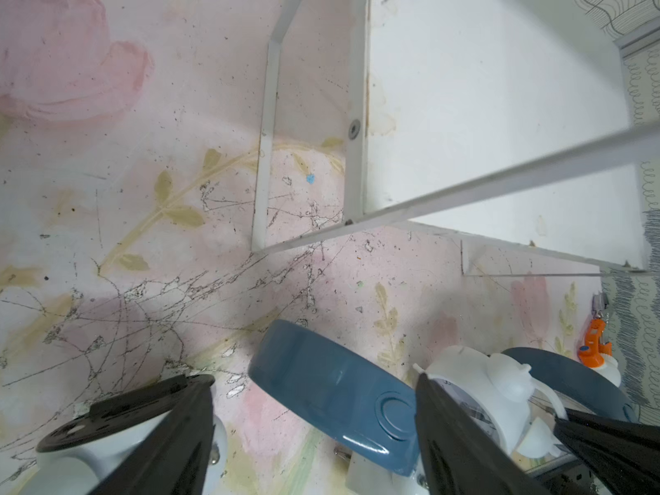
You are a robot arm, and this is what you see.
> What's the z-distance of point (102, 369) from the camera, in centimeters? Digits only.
18.6
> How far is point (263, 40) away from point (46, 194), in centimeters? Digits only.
22.4
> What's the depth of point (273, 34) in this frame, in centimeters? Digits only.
27.0
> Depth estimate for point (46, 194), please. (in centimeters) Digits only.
17.9
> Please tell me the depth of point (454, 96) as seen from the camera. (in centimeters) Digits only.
14.1
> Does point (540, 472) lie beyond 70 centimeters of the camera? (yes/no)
no
